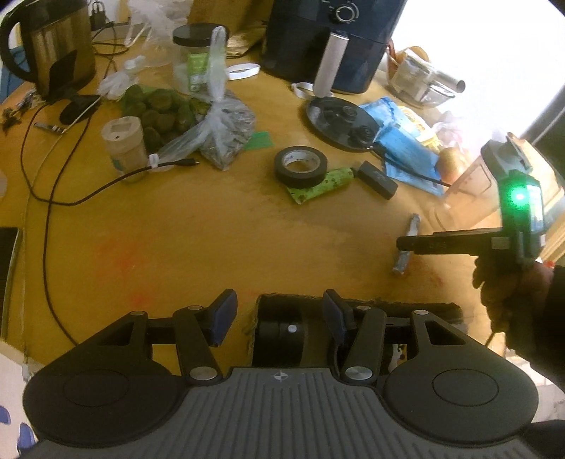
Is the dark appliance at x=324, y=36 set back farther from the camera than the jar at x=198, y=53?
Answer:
Yes
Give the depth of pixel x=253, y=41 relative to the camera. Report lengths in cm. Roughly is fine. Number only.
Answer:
48
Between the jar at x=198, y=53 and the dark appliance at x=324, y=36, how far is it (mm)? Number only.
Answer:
225
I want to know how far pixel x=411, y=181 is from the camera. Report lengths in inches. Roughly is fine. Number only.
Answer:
15
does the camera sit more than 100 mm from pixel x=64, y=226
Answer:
Yes
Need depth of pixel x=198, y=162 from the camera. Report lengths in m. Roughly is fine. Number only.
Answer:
0.33
